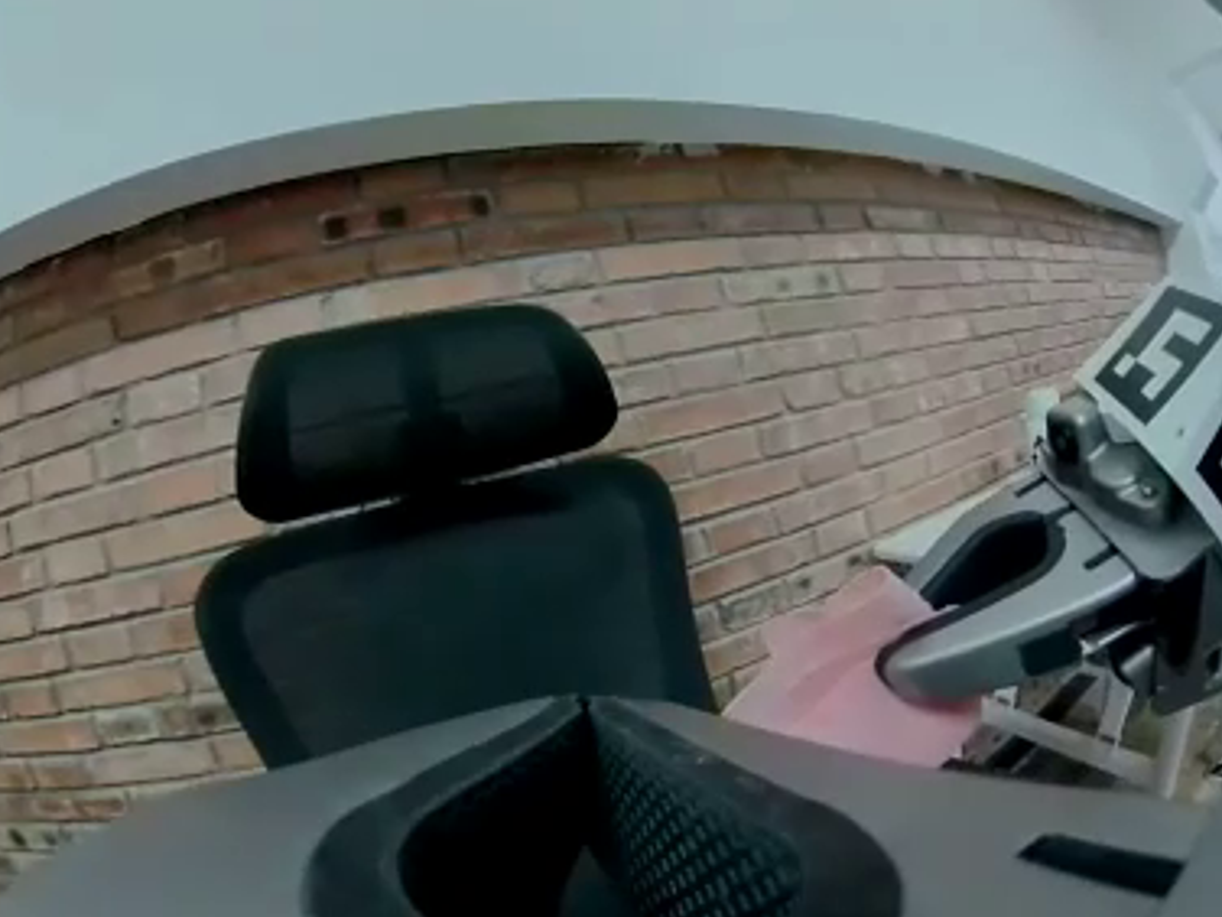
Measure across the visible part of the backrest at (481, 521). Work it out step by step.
Real size ≈ 55.3 cm
Opposite edges: (231, 554), (670, 498)
Apparent size = √((670 − 231)² + (554 − 498)²) = 443 px
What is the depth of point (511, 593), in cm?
56.1
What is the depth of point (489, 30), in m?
0.569
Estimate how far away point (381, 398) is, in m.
0.471
